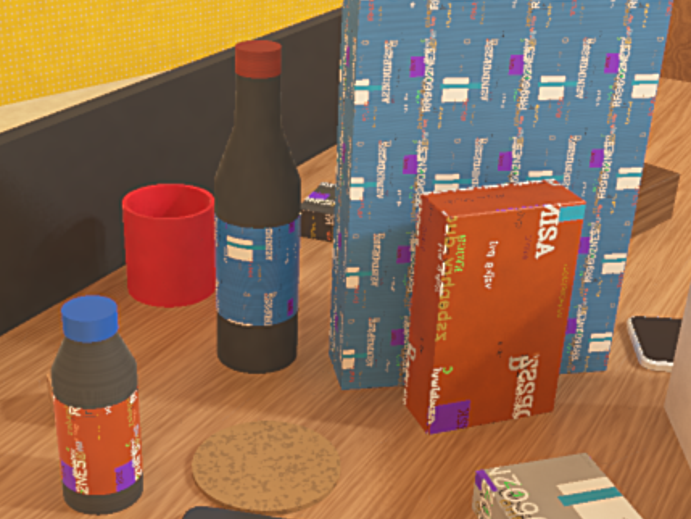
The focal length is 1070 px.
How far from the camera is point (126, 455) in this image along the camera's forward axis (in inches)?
24.25

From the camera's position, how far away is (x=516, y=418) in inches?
28.86

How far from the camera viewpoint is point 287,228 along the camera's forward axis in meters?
0.732

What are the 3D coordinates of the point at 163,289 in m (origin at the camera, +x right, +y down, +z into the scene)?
(-0.145, 0.024, 0.849)

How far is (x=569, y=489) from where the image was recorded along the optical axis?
61.9cm

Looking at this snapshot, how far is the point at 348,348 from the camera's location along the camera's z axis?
74.2cm

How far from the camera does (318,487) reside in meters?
0.650

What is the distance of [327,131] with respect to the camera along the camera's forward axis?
125.1cm

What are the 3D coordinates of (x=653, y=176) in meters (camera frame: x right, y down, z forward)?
(0.294, -0.079, 1.032)

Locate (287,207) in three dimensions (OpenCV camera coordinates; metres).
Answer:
(-0.039, -0.035, 0.725)

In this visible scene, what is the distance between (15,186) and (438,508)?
41.2cm

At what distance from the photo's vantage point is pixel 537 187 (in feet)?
2.268

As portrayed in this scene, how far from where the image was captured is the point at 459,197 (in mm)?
671
